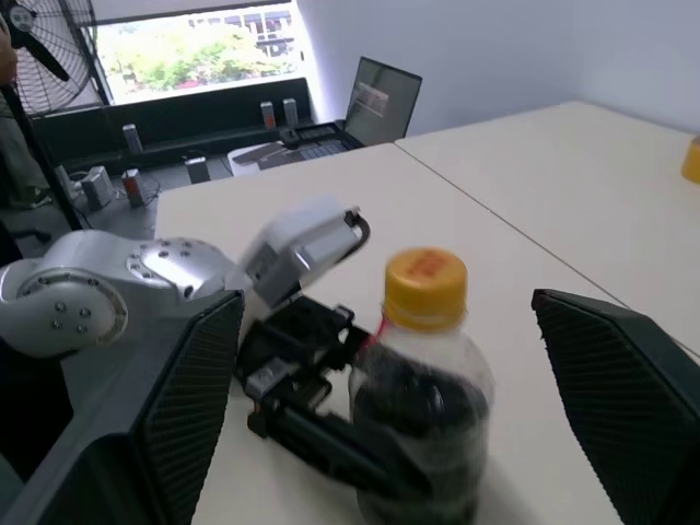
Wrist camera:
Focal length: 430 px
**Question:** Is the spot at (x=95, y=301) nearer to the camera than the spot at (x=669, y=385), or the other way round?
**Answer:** spot at (x=669, y=385)

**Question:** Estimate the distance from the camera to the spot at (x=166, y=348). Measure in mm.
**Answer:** 69

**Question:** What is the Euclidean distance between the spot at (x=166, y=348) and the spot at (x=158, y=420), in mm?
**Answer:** 12

